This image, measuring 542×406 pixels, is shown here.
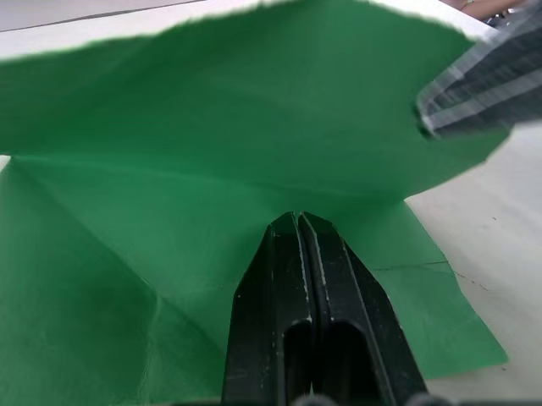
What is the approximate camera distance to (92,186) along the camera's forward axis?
0.316 feet

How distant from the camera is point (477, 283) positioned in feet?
0.430

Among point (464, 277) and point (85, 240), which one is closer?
point (85, 240)

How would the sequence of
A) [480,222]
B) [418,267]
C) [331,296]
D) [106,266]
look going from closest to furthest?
1. [331,296]
2. [106,266]
3. [418,267]
4. [480,222]

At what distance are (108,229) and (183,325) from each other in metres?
0.034

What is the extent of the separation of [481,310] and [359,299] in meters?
0.090

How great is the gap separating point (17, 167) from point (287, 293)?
3.39 inches

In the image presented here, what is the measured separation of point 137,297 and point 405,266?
88 millimetres

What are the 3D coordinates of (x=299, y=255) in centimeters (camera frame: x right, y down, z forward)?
(0.6, 1.1, 6.9)

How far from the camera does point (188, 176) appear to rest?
10.6 centimetres

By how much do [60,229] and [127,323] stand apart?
0.032m

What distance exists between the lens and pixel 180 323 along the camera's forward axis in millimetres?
83

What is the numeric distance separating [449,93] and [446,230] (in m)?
0.091

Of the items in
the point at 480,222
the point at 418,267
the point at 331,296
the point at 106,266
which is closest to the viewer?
the point at 331,296

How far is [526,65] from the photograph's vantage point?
6.6cm

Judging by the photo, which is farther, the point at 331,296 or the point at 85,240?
the point at 85,240

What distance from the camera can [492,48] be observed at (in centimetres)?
6.8

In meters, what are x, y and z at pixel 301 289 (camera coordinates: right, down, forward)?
(0.006, 0.016, 0.062)

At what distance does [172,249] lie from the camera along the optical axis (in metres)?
0.093

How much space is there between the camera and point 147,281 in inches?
3.42

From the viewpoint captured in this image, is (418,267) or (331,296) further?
(418,267)

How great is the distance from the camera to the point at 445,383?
0.308 feet

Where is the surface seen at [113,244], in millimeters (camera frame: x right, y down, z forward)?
(-43, 12, 90)
